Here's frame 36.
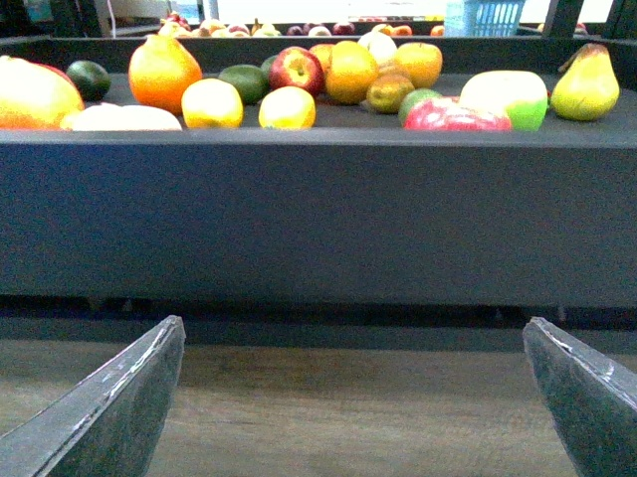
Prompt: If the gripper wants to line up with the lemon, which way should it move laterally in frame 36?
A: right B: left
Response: B: left

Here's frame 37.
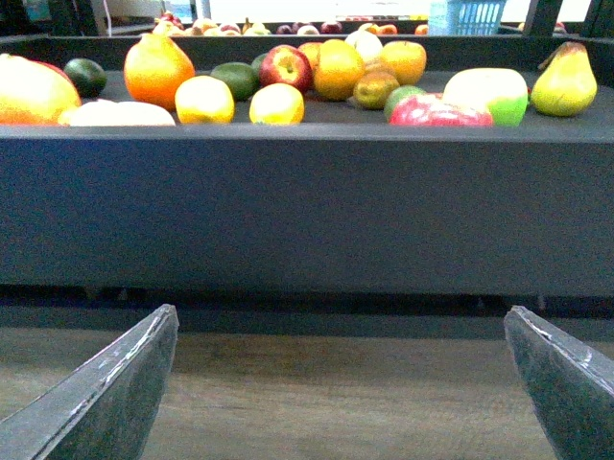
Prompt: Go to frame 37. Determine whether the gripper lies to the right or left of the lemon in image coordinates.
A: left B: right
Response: B: right

